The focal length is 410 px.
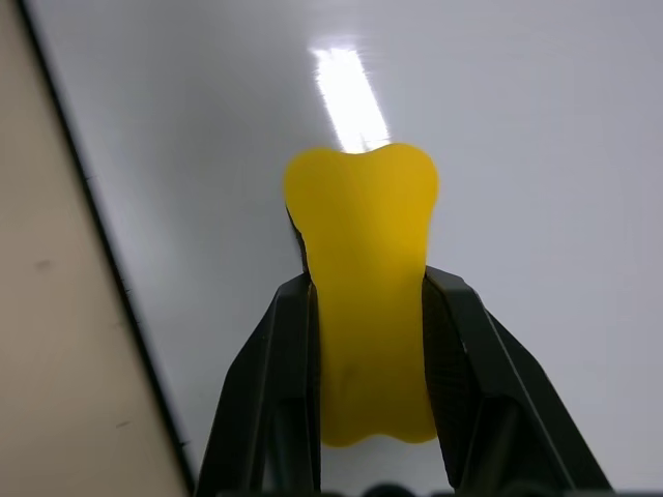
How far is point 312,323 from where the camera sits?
77mm

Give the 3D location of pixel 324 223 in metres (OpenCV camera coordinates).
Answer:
(0.000, -0.005, 0.089)

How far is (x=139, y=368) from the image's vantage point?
0.104 meters

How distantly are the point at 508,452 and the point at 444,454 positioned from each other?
16 millimetres

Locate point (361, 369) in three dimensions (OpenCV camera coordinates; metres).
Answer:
(0.008, 0.026, 0.089)

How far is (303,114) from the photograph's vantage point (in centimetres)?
11.4

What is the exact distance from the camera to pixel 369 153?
9.1cm

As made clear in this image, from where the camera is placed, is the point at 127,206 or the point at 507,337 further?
the point at 127,206

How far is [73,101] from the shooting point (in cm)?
10.4

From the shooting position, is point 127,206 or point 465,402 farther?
point 127,206

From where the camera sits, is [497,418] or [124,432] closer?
[497,418]

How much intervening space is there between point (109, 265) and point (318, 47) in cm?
8.2

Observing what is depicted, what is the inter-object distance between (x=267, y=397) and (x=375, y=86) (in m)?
0.091

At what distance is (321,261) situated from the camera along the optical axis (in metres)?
0.089

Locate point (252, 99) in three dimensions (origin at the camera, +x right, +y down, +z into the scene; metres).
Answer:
(-0.020, -0.041, 0.111)

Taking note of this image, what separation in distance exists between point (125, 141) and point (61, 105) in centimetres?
1.9

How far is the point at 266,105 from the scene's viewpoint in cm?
11.2

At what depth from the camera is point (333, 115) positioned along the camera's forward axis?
0.378 feet

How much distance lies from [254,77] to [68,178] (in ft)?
0.183

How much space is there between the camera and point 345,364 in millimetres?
89

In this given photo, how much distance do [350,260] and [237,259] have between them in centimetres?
3.3
